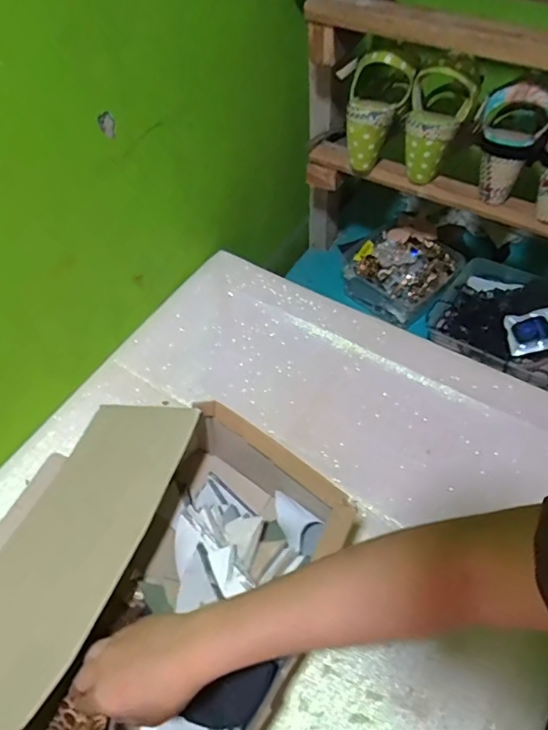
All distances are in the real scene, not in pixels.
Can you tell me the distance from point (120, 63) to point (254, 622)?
533mm

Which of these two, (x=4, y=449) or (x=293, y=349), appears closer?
(x=4, y=449)

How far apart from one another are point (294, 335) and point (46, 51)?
0.412 metres

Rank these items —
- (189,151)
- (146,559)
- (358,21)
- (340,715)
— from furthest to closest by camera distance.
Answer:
(189,151), (358,21), (146,559), (340,715)

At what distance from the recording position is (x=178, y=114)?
0.654m

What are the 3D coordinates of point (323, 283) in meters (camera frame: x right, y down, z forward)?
(0.090, -0.150, 0.986)

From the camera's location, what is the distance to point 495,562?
319 millimetres

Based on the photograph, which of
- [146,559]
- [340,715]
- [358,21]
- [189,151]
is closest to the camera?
[340,715]

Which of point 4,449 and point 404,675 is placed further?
point 4,449

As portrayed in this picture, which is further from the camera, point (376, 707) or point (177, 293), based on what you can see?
point (177, 293)

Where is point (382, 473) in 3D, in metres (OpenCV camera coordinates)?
(0.124, 0.124, 0.610)

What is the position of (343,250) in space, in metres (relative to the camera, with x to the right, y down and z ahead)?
(0.129, -0.211, 0.983)

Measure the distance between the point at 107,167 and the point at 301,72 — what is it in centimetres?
36.9

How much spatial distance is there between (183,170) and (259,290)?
0.610 feet

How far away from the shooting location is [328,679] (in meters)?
0.490

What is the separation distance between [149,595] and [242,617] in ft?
0.592

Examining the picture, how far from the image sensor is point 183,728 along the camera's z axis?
454 millimetres

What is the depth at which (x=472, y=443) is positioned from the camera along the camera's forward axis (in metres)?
0.619

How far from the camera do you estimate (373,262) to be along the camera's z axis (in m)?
0.888

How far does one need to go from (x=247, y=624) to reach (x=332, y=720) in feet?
0.597

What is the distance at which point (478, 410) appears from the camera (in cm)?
63.4

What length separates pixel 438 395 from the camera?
0.650 m

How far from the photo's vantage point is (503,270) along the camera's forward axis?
87.6 cm
